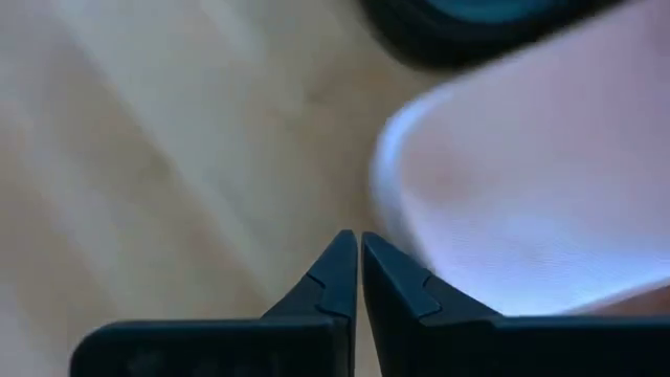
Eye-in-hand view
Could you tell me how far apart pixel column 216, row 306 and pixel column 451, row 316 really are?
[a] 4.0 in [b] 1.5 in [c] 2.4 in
[a]
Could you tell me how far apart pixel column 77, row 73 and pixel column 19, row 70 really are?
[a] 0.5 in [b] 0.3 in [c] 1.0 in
[c]
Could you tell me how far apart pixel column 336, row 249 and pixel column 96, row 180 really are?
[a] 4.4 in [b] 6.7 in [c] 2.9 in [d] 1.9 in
[a]
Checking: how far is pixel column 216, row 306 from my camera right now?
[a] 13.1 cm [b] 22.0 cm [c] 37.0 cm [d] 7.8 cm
[a]
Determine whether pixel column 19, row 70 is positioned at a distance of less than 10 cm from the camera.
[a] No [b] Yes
[a]
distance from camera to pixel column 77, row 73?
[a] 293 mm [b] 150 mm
[b]
